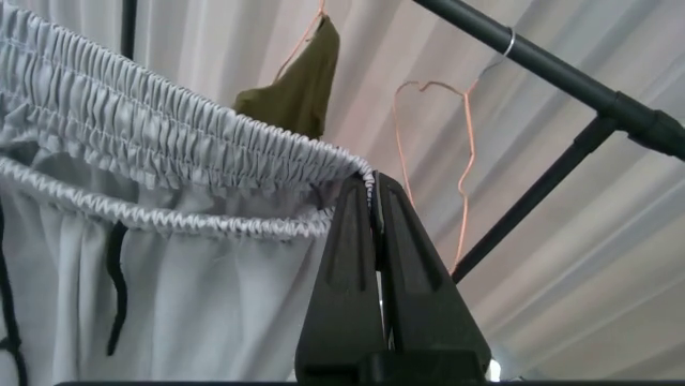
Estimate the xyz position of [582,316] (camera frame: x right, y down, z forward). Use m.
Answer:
(0.833, 0.428, 1.165)

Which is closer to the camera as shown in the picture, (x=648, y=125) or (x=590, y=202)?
(x=648, y=125)

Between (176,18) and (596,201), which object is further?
(176,18)

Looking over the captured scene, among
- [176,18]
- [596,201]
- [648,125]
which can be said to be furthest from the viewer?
[176,18]

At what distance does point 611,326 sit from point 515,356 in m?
0.370

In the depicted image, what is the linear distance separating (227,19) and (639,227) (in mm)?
1513

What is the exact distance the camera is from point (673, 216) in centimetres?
94.5

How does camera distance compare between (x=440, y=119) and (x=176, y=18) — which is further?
(x=176, y=18)

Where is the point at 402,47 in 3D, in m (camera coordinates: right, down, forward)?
(0.199, -0.453, 1.084)

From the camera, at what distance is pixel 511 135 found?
3.400 ft

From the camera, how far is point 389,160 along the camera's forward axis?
126.9 cm

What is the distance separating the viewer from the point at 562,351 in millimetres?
1241

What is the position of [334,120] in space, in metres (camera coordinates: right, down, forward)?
(-0.019, -0.267, 1.296)

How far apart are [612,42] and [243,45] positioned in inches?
45.71

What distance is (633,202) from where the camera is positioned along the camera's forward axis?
970mm

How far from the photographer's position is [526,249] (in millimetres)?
1185

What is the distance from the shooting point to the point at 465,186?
3.792 ft

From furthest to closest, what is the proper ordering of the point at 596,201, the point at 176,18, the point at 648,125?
the point at 176,18, the point at 596,201, the point at 648,125

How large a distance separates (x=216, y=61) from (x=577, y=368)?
6.022ft

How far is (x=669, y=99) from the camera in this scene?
0.849 meters

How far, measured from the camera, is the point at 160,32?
1433 mm

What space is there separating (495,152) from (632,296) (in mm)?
622

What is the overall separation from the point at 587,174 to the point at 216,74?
4.478ft
